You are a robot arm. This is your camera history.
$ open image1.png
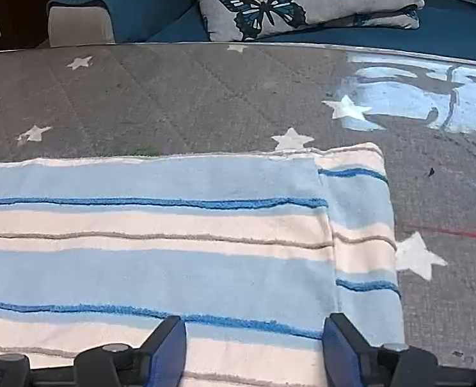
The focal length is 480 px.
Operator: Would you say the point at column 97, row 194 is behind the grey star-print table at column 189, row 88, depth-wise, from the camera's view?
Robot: no
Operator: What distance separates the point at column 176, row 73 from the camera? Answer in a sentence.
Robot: In camera coordinates, the point at column 176, row 73 has a depth of 13.8 inches.
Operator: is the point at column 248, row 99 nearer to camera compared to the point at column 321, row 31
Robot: yes
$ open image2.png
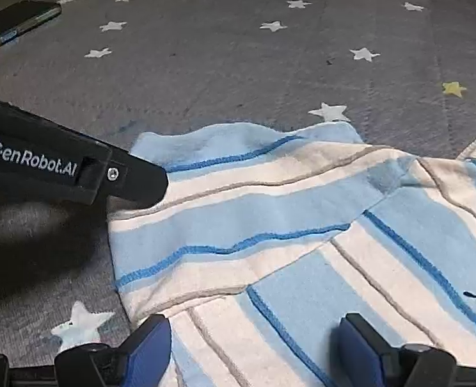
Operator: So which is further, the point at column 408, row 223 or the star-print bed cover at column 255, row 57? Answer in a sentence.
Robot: Comparing the star-print bed cover at column 255, row 57 and the point at column 408, row 223, the more distant object is the star-print bed cover at column 255, row 57.
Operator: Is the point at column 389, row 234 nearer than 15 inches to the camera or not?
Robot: yes
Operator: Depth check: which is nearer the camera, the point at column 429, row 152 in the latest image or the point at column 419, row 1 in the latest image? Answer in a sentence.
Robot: Looking at the point at column 429, row 152 in the latest image and the point at column 419, row 1 in the latest image, what sits nearer the lens is the point at column 429, row 152 in the latest image.
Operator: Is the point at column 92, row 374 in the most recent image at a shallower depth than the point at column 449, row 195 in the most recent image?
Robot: yes
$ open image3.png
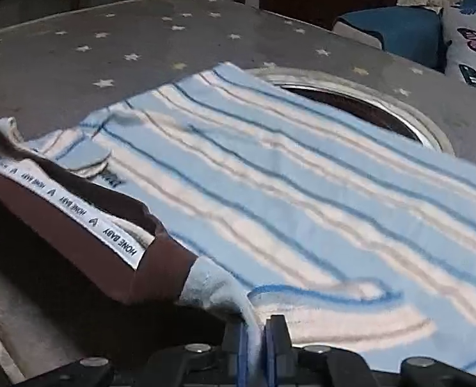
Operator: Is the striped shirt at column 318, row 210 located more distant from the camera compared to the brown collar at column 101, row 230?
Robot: yes
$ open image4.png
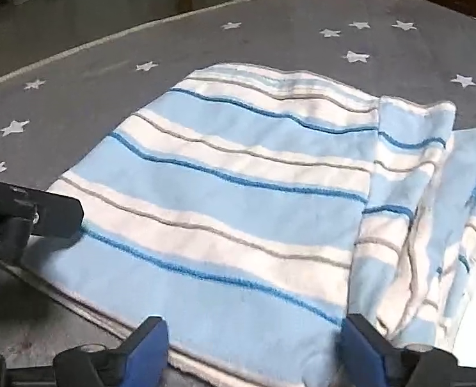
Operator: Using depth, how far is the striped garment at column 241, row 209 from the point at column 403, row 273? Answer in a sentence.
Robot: distance from the striped garment at column 241, row 209 to the point at column 403, row 273 is roughly 3.3 inches
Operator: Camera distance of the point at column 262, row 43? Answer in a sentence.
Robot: The estimated depth of the point at column 262, row 43 from the camera is 17.6 inches.
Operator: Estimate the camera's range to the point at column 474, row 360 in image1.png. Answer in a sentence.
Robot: Seen from the camera, the point at column 474, row 360 in image1.png lies at a depth of 6.0 inches.
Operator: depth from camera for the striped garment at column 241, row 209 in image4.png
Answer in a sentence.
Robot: The camera depth at the striped garment at column 241, row 209 in image4.png is 8.9 inches.
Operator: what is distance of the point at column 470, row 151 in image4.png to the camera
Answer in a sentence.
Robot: The picture puts the point at column 470, row 151 in image4.png at a depth of 8.9 inches.
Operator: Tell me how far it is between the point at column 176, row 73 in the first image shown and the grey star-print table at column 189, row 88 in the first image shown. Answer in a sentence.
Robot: The grey star-print table at column 189, row 88 in the first image shown lies at a distance from the point at column 176, row 73 in the first image shown of about 1.2 inches.
